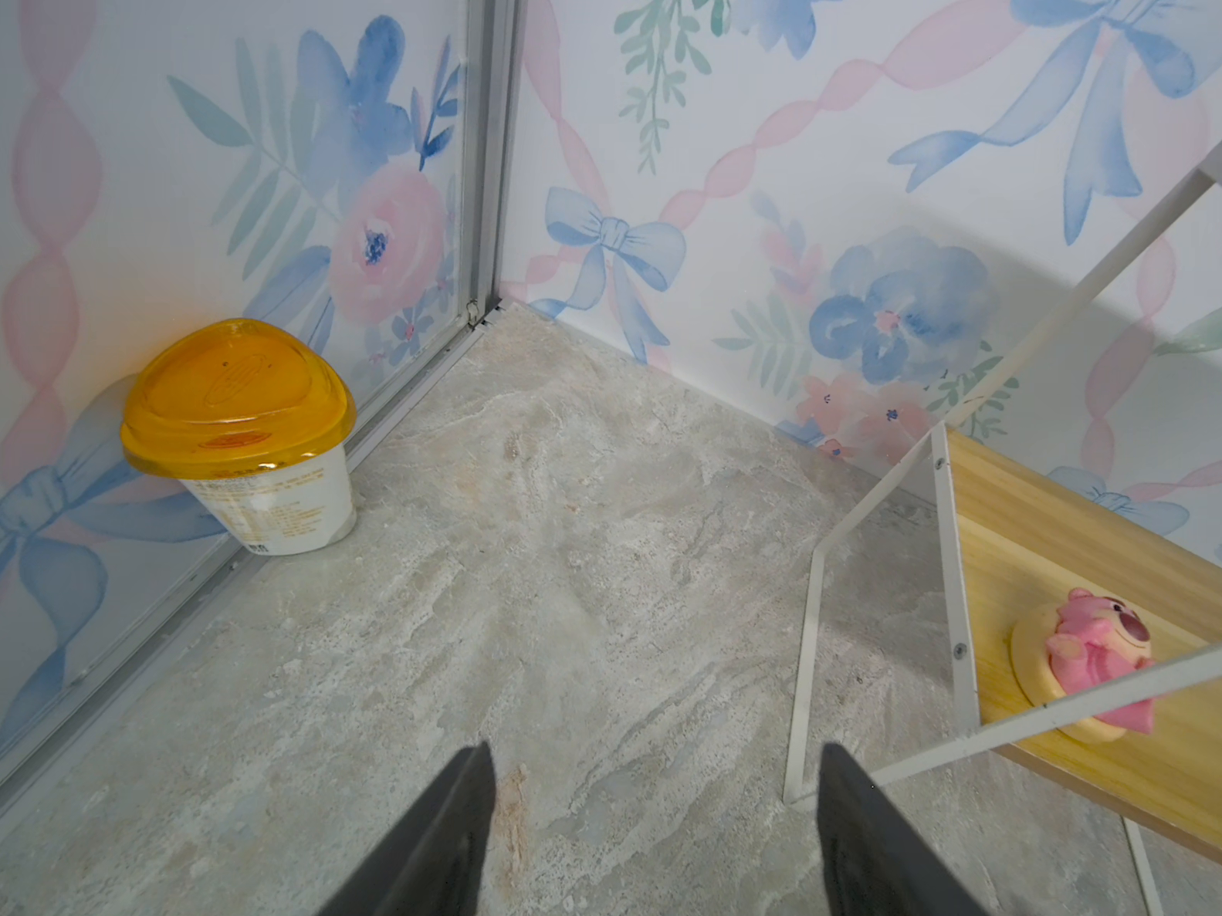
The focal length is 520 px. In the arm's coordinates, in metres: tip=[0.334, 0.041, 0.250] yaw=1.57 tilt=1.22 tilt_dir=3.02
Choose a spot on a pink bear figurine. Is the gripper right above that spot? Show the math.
Pink bear figurine: pixel (1098, 644)
Where the gripper would land: (510, 894)
Error right in the picture: about 0.215 m
Error up in the picture: about 0.069 m
Picture right, in the arm's axes = (cos(yaw), sin(yaw)) = (cos(1.57), sin(1.57)) = (0.001, 1.000)
Picture up, in the arm's axes = (-sin(yaw), cos(yaw)) = (-1.000, 0.001)
Move = error right * picture right + error up * picture up = 0.215 * (0.001, 1.000) + 0.069 * (-1.000, 0.001) = (-0.069, 0.215) m
New position = tip + move = (0.334, 0.041) + (-0.069, 0.215) = (0.265, 0.256) m
Length of the move = sqrt((-0.069)^2 + 0.215^2) = 0.226 m
Lined up (within 0.02 m)? 0.226 >= 0.02, so no
